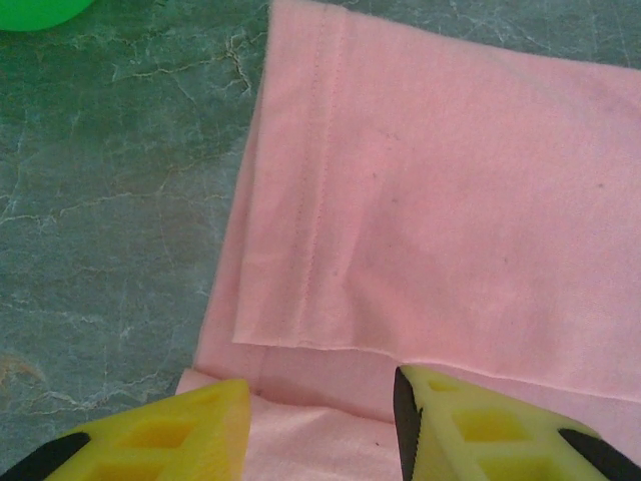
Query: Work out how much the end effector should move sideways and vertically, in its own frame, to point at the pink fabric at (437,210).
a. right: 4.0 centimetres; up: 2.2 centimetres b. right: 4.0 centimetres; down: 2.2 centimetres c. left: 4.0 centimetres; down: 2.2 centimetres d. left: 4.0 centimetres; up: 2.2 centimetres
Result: a.
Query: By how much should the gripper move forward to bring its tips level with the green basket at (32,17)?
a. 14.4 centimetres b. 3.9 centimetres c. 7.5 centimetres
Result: c.
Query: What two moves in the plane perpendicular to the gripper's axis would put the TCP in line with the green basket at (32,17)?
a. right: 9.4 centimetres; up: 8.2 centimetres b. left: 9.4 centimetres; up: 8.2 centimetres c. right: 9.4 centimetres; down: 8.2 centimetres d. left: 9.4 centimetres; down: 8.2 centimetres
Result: b.
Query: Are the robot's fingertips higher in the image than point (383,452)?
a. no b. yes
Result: b.
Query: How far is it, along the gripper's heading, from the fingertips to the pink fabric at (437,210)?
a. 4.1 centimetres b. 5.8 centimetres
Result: b.
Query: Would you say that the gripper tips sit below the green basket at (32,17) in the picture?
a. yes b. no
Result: a.
